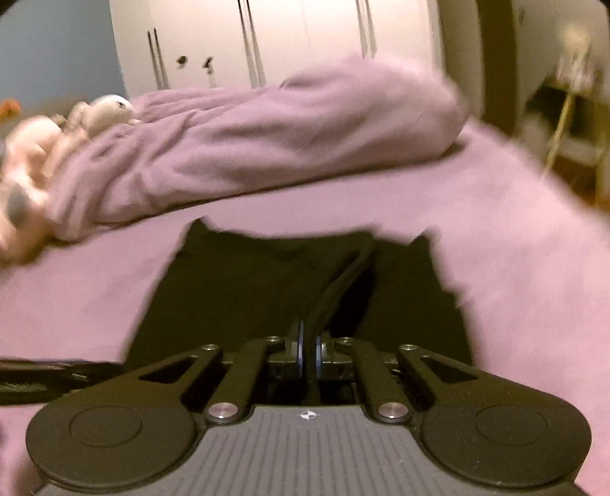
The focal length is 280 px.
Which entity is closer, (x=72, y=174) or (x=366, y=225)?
(x=366, y=225)

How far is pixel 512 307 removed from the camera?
18.8 centimetres

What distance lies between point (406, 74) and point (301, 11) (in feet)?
5.588

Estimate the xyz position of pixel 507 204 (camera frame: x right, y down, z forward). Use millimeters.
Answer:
(262, -58, 303)

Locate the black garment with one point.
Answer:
[266,290]

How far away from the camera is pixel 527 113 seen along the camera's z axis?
1.395m

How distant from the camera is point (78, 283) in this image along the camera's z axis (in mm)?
347

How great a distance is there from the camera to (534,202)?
0.988 feet

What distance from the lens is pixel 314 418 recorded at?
53 millimetres

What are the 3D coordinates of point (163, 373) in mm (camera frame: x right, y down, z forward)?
(-41, 36, 70)

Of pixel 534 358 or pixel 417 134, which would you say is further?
pixel 417 134

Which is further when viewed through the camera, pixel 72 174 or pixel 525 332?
pixel 72 174

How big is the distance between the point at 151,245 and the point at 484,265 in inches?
17.07

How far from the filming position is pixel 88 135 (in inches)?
24.07

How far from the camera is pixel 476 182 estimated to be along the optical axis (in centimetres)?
36.0

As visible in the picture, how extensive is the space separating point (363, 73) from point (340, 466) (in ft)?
1.672

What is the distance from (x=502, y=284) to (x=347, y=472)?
240 mm

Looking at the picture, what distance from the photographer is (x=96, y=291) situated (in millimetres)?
319
